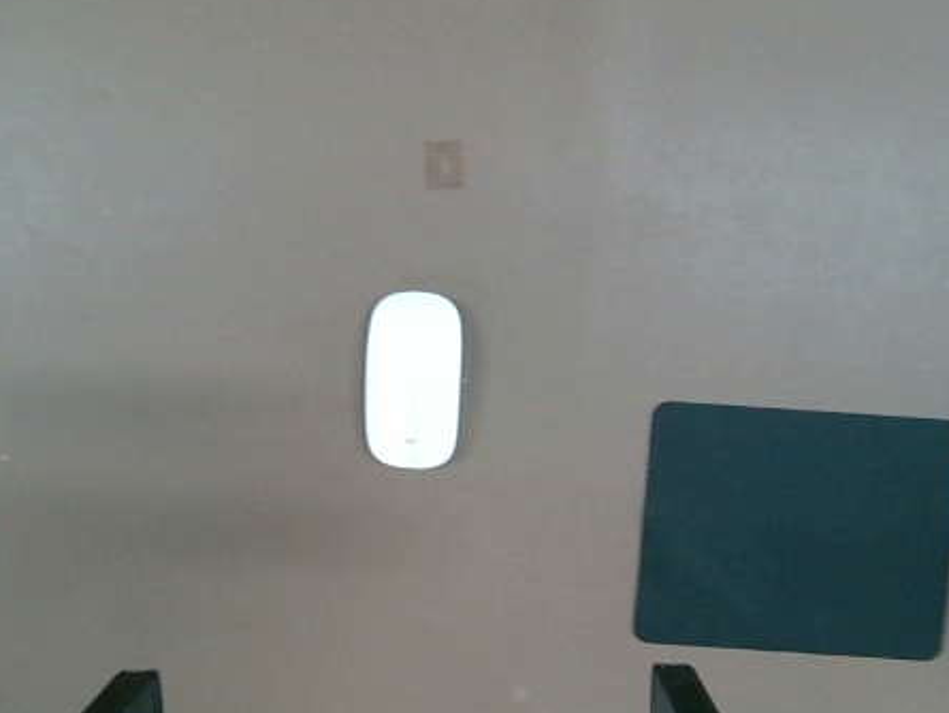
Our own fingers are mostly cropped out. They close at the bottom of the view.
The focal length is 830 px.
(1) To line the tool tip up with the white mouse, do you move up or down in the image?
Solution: up
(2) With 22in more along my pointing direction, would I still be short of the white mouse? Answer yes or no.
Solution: no
